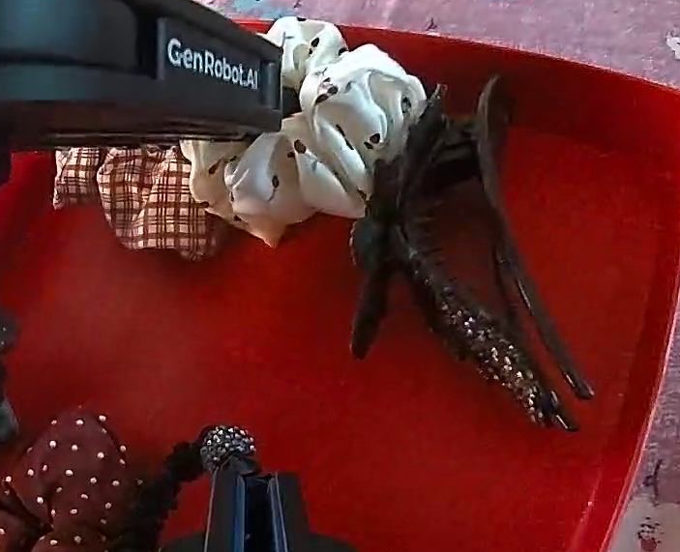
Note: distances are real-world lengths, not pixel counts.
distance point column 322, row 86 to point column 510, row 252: 6.2 cm
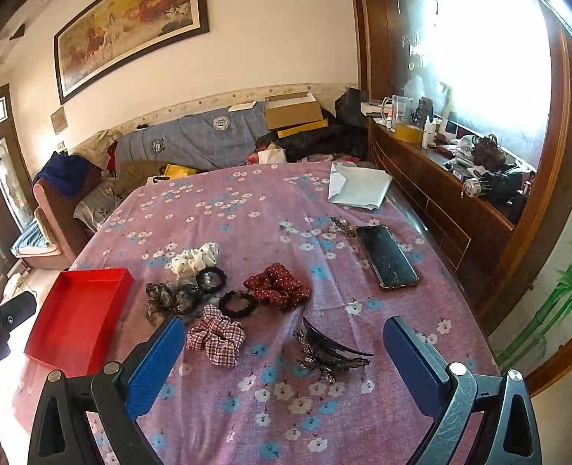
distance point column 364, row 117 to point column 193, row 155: 125.5 cm
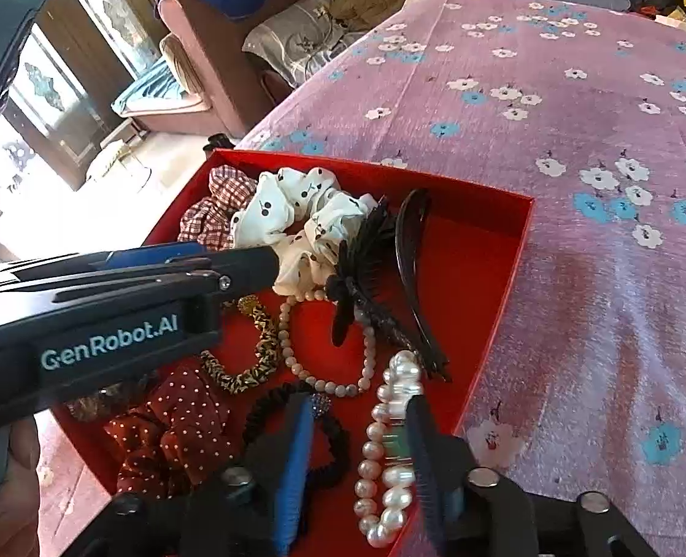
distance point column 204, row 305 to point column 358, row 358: 11.5 cm
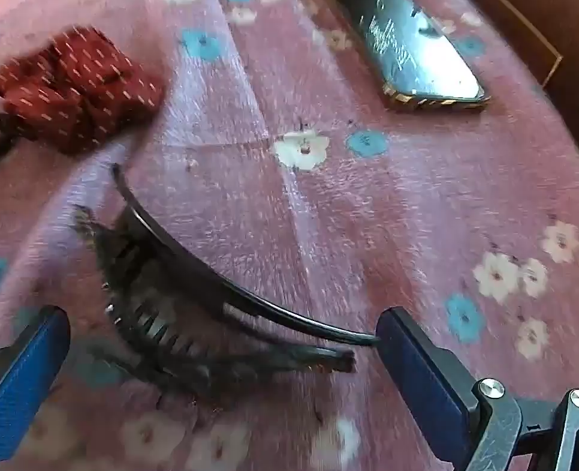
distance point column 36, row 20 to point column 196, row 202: 23.9 cm
